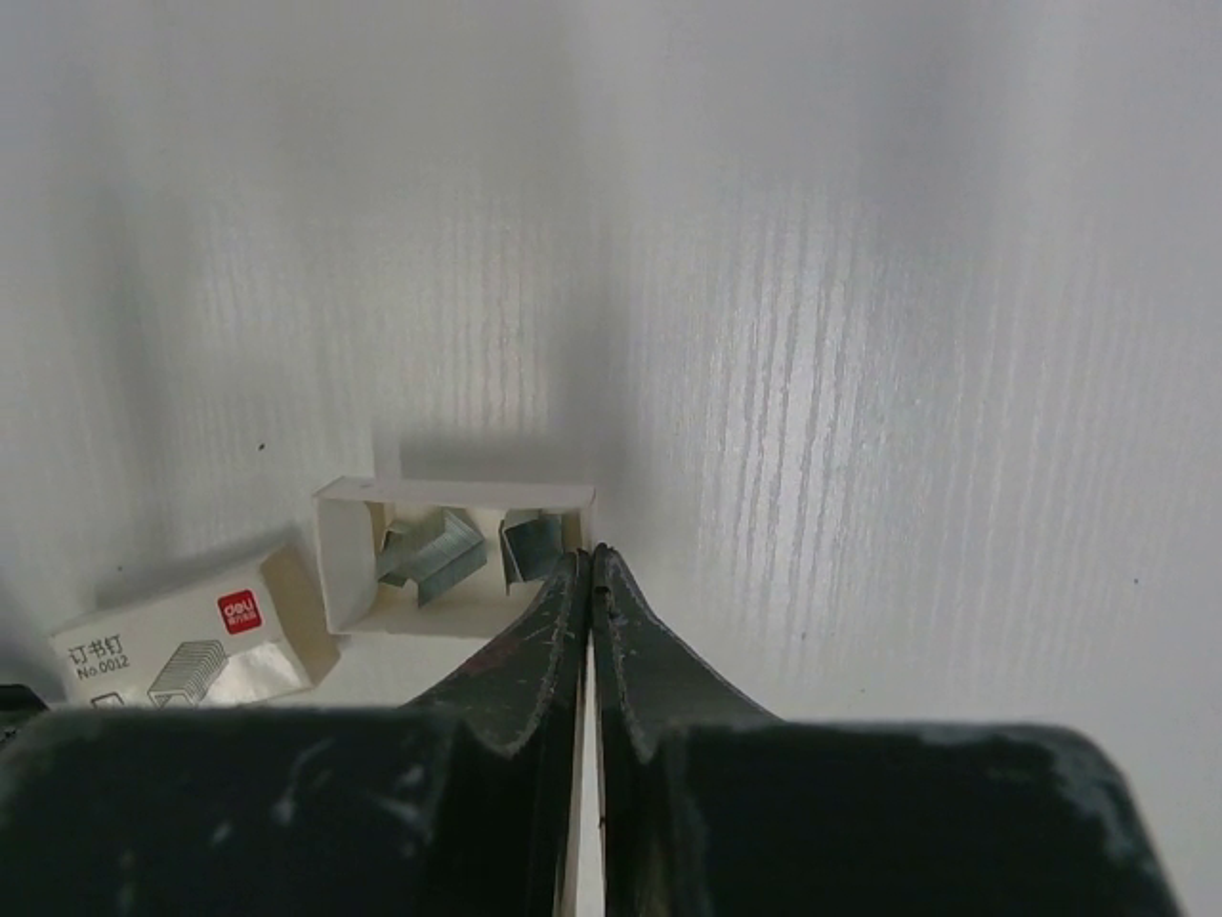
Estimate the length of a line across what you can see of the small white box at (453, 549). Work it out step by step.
Actual size ≈ 3.1 cm
Edges: (451, 634), (455, 481)
Apparent size = √((455 - 451)² + (634 - 481)²) = 153 px
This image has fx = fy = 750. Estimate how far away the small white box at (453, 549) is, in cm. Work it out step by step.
Distance from the camera = focal length × actual size / apparent size = 750 × 3.1 / 153 = 15.2 cm
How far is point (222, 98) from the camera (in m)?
0.15
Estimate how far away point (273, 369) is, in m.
0.16
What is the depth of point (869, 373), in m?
0.16
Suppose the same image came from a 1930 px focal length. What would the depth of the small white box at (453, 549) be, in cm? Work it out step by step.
Distance from the camera = focal length × actual size / apparent size = 1930 × 3.1 / 153 = 39.1 cm
